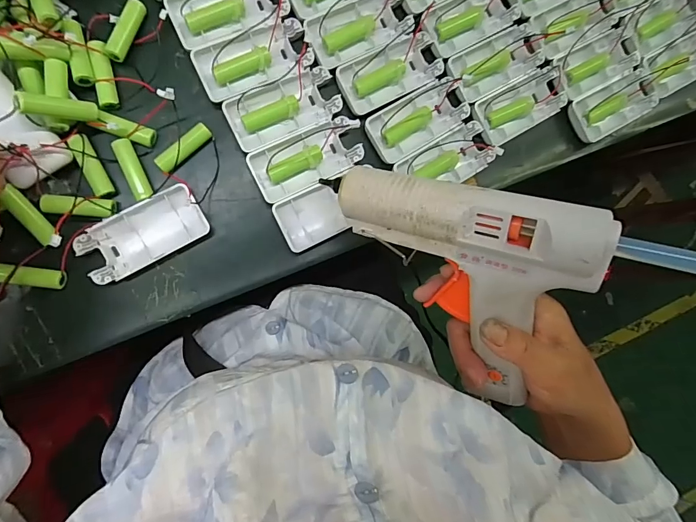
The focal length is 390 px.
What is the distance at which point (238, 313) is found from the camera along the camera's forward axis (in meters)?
0.399

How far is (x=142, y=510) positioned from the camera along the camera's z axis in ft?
0.684

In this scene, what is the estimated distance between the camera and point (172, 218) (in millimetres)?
318

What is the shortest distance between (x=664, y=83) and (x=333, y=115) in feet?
1.092

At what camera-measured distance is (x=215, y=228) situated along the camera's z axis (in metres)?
0.329

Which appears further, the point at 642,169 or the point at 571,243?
the point at 642,169

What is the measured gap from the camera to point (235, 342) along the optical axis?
370mm

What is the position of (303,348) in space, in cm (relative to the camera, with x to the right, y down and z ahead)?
(-4.2, 8.1, 37.1)

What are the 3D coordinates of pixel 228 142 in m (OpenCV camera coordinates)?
(-0.101, -0.101, 0.327)

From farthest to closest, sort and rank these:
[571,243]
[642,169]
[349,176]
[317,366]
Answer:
[642,169] > [349,176] > [317,366] > [571,243]

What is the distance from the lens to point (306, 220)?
34.0 centimetres

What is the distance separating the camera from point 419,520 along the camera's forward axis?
209 millimetres

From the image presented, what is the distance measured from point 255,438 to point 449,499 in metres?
0.113

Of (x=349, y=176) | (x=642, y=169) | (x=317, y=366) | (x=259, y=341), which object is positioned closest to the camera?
(x=317, y=366)

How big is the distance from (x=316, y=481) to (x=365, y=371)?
2.61 inches

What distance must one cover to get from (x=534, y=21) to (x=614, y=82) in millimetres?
98

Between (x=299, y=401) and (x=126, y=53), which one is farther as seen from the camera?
(x=126, y=53)

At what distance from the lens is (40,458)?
2.031 feet

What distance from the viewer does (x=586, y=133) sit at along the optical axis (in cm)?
38.1

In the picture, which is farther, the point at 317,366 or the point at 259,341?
the point at 259,341

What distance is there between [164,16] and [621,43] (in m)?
0.422

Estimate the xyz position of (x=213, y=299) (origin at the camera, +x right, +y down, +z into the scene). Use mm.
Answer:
(-114, 32, 330)

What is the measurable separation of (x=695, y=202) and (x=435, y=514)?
94.0 cm
